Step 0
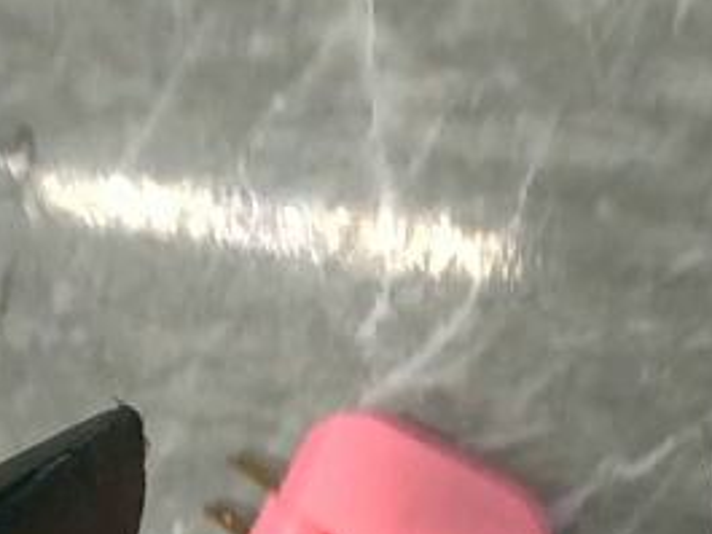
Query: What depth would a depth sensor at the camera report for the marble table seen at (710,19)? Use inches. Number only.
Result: 8.5
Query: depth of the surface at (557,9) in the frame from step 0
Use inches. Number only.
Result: 8.8
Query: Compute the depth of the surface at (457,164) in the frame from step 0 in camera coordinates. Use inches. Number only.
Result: 9.0
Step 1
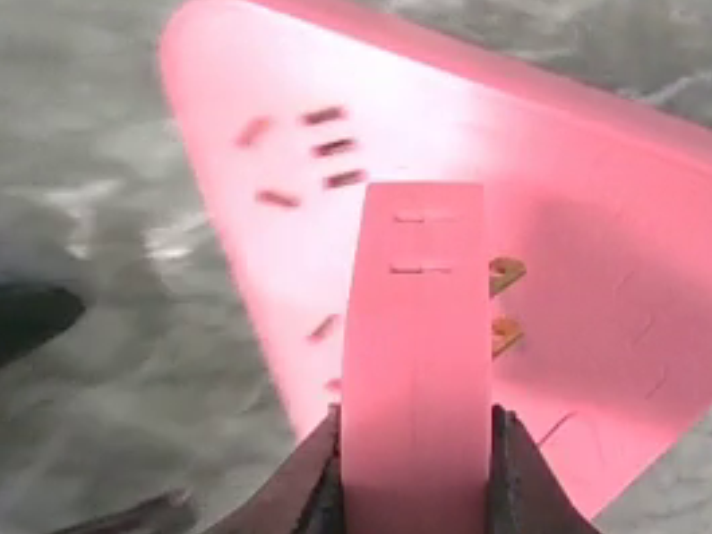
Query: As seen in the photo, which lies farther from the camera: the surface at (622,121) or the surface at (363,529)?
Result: surface at (622,121)
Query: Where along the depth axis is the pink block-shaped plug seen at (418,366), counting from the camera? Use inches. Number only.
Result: 4.5
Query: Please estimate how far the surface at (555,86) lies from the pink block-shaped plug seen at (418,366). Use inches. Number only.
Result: 4.1
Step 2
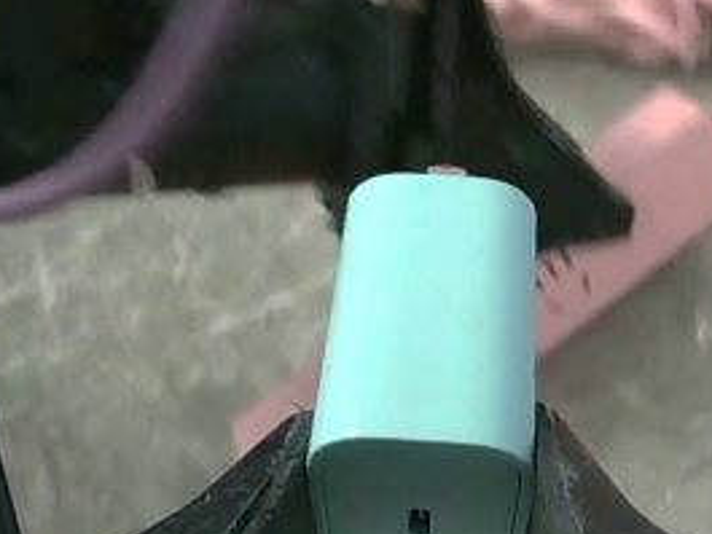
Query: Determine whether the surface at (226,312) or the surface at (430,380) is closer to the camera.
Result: surface at (430,380)
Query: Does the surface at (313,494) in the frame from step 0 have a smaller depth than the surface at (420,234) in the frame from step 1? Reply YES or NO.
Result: NO
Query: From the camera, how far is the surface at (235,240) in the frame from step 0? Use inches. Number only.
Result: 9.5
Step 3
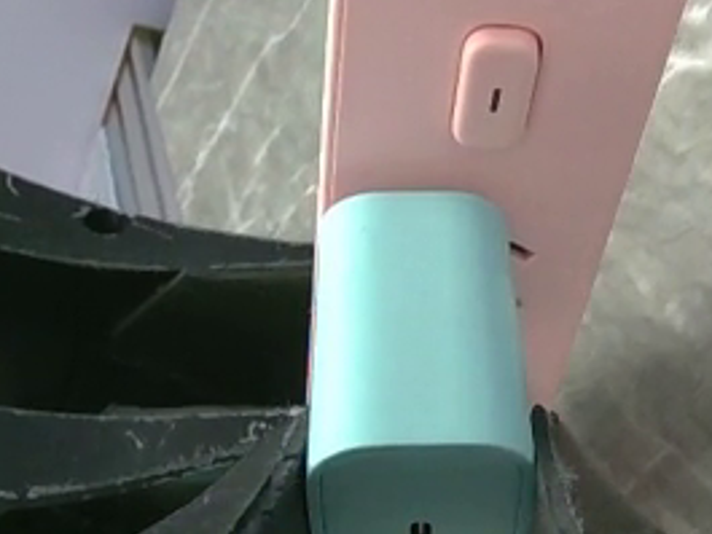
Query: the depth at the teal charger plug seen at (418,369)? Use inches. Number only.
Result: 4.9
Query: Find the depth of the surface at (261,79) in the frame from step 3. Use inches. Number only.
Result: 17.9
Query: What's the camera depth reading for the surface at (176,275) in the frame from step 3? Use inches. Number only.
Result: 8.1
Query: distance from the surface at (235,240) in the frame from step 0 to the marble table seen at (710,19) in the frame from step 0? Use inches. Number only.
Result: 4.5
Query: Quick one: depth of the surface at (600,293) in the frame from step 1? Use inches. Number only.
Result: 8.0
